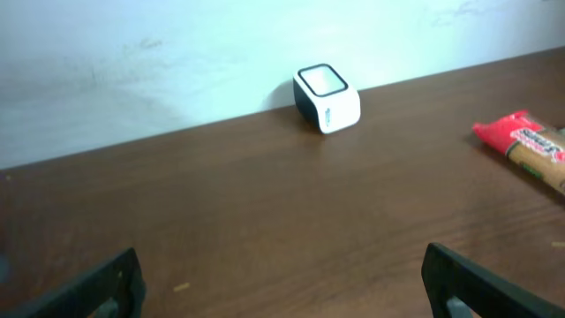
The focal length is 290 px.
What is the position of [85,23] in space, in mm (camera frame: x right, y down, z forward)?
(-322, -220, 459)

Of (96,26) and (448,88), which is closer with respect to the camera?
(96,26)

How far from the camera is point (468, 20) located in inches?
25.37

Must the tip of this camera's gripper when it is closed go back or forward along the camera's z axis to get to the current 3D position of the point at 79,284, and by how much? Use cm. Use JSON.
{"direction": "back", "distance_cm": 2.3}

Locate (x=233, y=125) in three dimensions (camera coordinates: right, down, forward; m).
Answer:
(-0.104, -0.069, 0.590)

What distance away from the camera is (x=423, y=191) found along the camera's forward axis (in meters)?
0.393

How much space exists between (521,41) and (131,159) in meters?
0.951

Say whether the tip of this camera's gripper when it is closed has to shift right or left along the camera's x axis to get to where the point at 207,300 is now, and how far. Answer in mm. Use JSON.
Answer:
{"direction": "left", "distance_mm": 79}

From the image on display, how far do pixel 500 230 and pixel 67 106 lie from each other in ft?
2.288

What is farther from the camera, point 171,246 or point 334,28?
point 334,28

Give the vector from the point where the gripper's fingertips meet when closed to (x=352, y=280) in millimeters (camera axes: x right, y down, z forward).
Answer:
(73, 93, 205)

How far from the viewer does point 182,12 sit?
19.17 inches

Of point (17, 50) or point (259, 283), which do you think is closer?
point (259, 283)

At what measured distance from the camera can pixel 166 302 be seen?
11.79 inches

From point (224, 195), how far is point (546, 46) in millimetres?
916

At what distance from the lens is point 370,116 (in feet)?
1.861

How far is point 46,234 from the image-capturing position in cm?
39.4

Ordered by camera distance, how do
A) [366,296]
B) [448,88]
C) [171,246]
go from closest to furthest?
[366,296] → [171,246] → [448,88]

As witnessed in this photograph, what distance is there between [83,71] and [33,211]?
0.242 m

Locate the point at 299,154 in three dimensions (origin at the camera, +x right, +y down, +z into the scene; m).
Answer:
(0.027, -0.009, 0.489)

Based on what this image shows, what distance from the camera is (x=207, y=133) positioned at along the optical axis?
574 mm

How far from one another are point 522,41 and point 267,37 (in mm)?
662

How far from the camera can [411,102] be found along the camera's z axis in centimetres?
59.5

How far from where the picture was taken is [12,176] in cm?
51.7

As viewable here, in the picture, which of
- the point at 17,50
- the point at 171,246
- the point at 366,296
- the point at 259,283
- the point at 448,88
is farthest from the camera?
the point at 448,88

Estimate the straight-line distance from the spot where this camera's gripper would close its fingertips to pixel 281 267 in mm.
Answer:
241

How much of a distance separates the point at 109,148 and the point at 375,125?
0.520 metres
